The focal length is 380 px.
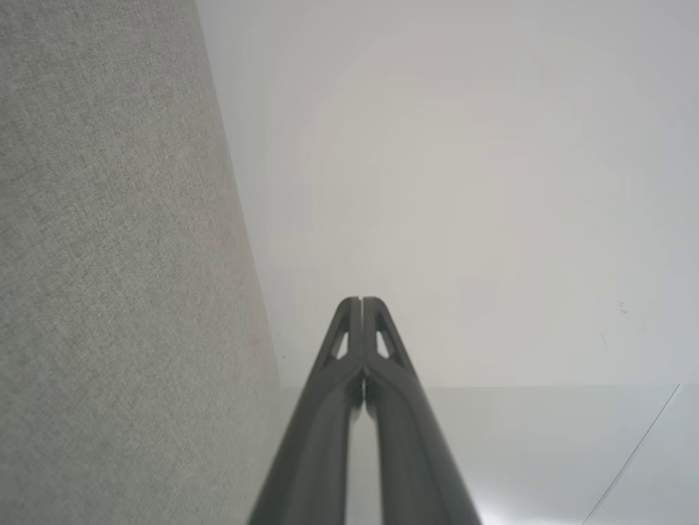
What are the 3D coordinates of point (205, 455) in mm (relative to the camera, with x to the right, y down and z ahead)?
(-109, 145, 295)

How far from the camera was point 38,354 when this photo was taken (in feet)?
0.50

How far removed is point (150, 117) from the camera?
0.23m

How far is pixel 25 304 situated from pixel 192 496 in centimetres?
19.9

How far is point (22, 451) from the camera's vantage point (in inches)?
5.78

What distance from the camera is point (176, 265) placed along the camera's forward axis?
25.1cm

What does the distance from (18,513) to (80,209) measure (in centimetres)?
12.3

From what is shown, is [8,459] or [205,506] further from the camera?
[205,506]

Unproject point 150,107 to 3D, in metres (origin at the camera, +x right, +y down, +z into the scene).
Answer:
(-0.120, -0.094, 0.224)

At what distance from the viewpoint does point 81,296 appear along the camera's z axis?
173mm

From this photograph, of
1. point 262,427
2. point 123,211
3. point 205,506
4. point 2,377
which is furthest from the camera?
point 262,427

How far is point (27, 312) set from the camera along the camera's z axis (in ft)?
0.48

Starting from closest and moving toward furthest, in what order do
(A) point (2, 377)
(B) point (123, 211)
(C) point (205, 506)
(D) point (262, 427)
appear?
(A) point (2, 377), (B) point (123, 211), (C) point (205, 506), (D) point (262, 427)

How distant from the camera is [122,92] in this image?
200 mm

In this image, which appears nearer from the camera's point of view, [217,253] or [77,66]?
[77,66]

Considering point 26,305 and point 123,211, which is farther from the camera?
point 123,211

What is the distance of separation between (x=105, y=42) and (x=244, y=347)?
0.29m

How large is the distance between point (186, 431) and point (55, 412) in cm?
11.7

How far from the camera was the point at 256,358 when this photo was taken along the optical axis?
454 mm

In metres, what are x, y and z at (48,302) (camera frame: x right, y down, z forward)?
(-0.122, 0.016, 0.156)

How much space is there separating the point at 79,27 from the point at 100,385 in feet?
0.55

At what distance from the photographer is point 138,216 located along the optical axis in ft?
0.70

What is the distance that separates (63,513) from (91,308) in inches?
3.51
